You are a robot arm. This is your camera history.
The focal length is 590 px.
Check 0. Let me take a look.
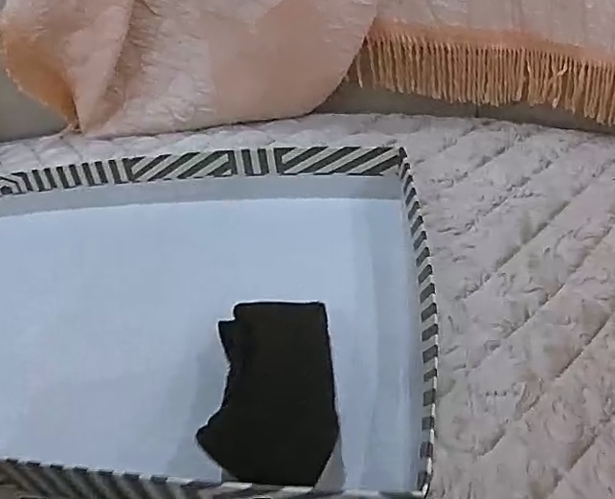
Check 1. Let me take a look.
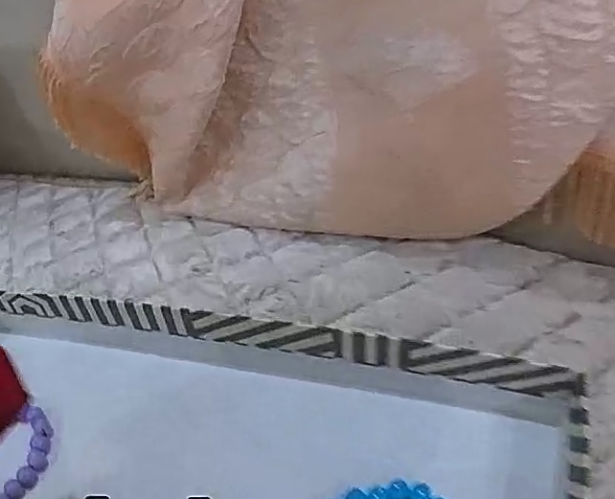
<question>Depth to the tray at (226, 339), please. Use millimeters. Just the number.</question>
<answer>271</answer>
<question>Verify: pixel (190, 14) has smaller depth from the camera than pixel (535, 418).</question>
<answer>no</answer>
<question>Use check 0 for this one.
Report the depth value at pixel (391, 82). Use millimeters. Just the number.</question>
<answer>442</answer>
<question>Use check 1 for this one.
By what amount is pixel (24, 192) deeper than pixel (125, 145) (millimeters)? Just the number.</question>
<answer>83</answer>
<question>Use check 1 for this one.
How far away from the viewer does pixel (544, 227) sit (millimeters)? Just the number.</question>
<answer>306</answer>
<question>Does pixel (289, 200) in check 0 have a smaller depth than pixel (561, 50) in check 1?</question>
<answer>no</answer>
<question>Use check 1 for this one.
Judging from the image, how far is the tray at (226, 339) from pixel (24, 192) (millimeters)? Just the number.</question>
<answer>295</answer>
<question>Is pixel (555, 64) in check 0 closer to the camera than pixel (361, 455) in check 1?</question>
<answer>no</answer>
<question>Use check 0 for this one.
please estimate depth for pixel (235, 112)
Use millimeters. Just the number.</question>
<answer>465</answer>
